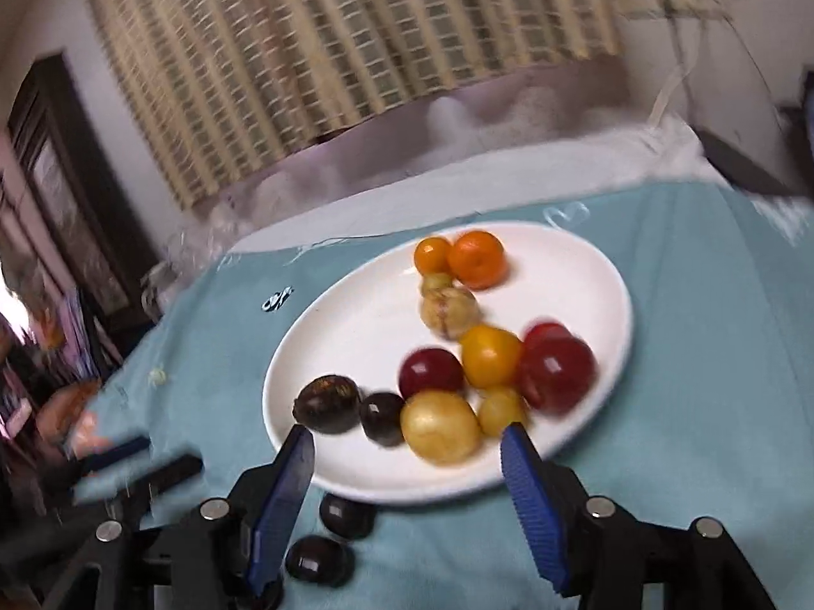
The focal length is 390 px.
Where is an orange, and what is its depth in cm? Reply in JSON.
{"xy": [477, 261], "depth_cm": 29.4}
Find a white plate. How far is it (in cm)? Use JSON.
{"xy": [363, 325], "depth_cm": 33.7}
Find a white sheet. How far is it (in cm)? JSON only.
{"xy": [626, 155], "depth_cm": 40.0}
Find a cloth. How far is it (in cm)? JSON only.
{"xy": [445, 596], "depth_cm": 15.1}
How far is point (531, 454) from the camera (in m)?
0.098
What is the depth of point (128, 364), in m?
0.510
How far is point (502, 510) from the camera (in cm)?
17.2
